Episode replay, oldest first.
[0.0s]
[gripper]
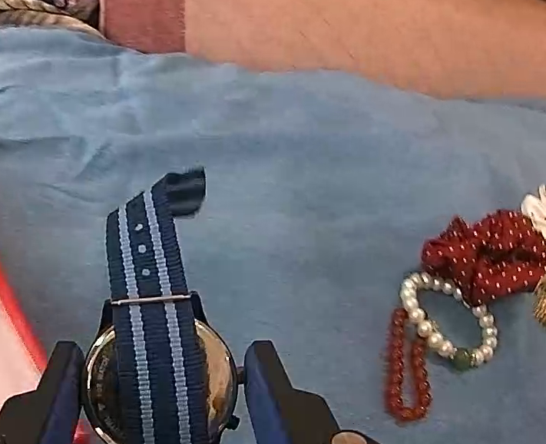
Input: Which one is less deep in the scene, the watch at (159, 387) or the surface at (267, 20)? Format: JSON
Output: {"estimate": "watch at (159, 387)"}
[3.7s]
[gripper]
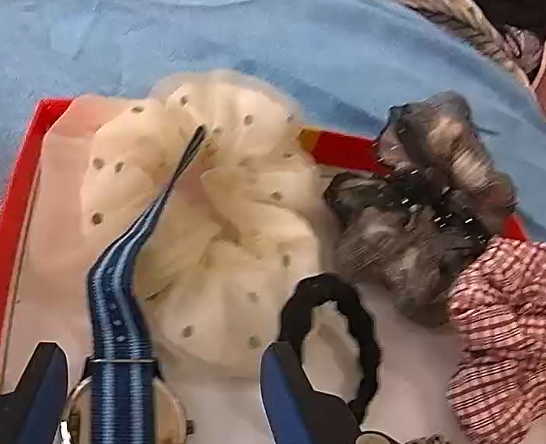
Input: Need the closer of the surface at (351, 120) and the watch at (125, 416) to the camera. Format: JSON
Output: {"estimate": "watch at (125, 416)"}
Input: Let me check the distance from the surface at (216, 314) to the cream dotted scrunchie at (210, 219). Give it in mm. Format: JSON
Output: {"estimate_mm": 35}
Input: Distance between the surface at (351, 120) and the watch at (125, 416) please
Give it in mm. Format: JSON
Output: {"estimate_mm": 241}
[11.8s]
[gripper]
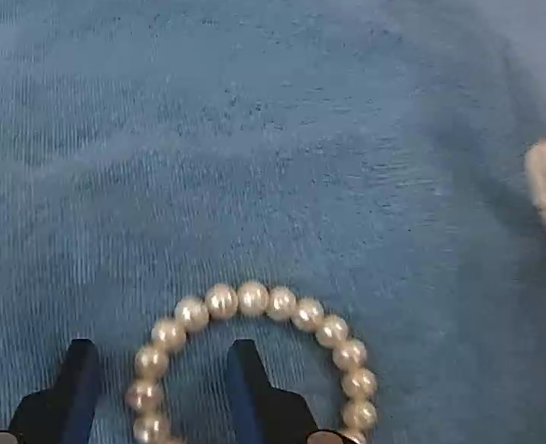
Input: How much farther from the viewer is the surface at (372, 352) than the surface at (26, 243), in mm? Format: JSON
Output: {"estimate_mm": 23}
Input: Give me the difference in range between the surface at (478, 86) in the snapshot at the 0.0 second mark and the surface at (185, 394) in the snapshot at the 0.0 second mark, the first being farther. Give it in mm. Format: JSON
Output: {"estimate_mm": 509}
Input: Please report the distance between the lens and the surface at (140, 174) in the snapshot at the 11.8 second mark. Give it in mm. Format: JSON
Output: {"estimate_mm": 146}
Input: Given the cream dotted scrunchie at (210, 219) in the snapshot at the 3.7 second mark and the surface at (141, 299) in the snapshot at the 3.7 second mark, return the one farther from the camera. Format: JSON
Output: {"estimate": "cream dotted scrunchie at (210, 219) in the snapshot at the 3.7 second mark"}
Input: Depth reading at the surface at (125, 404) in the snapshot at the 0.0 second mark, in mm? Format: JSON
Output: {"estimate_mm": 101}
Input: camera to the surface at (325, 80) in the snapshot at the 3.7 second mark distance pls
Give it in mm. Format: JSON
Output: {"estimate_mm": 345}
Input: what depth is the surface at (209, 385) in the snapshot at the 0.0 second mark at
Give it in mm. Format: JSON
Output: {"estimate_mm": 111}
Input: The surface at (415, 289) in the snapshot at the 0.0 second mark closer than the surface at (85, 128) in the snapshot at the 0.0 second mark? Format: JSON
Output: {"estimate": true}
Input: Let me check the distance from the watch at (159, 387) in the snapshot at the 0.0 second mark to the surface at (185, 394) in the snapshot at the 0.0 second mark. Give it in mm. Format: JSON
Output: {"estimate_mm": 6}
